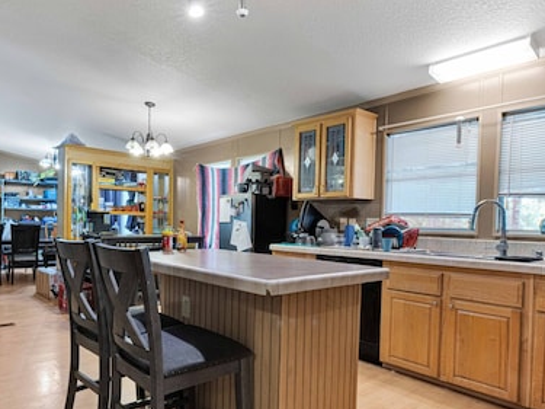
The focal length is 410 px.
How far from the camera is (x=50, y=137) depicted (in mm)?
6618

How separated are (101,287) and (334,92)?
2984 mm

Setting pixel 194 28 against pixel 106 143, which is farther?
pixel 106 143

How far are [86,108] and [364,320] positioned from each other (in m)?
4.10

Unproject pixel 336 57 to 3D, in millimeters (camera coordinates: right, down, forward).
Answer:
(451, -1077, 3221)

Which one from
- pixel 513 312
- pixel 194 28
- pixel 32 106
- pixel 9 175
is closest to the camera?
pixel 513 312

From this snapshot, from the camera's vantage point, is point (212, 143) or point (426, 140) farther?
point (212, 143)

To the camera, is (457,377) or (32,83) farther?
(32,83)

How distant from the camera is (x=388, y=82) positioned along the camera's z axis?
3602 millimetres

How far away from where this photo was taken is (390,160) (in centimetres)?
392

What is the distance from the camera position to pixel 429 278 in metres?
2.76

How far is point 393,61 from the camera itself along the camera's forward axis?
127 inches

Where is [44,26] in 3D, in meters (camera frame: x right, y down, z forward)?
(-1.73, -1.34, 3.00)

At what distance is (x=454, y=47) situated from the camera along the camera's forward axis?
2.97 m

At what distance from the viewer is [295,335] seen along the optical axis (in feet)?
5.12

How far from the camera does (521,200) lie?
3175 millimetres

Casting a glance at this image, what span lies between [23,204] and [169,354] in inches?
330

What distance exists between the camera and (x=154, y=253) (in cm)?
227

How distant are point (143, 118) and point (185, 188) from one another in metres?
1.57

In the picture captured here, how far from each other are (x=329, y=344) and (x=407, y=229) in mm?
2029

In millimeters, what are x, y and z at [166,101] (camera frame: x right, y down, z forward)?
(-1190, -1131, 4490)

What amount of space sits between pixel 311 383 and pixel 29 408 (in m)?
1.60

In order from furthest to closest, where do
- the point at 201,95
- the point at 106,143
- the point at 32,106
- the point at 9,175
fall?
the point at 9,175
the point at 106,143
the point at 32,106
the point at 201,95
